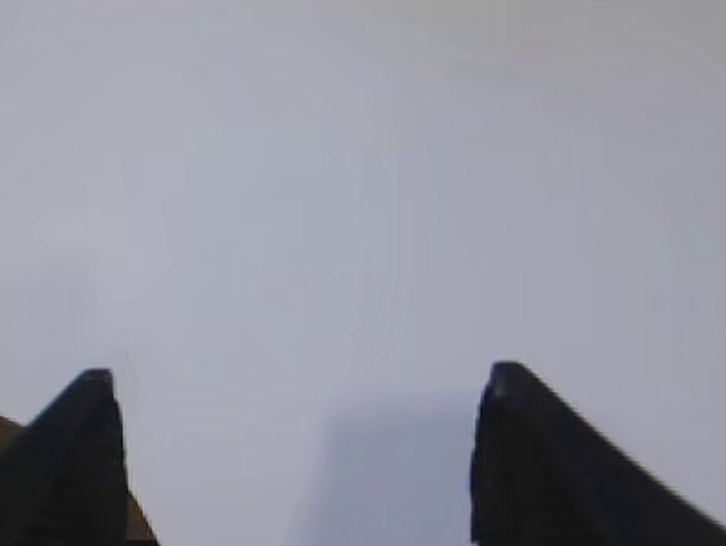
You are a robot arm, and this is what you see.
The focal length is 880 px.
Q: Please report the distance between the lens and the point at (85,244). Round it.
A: 15in
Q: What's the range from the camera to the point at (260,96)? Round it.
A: 16in
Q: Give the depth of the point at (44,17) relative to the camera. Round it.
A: 17in
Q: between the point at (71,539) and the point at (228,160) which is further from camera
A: the point at (228,160)
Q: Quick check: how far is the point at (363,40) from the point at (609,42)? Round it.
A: 5in
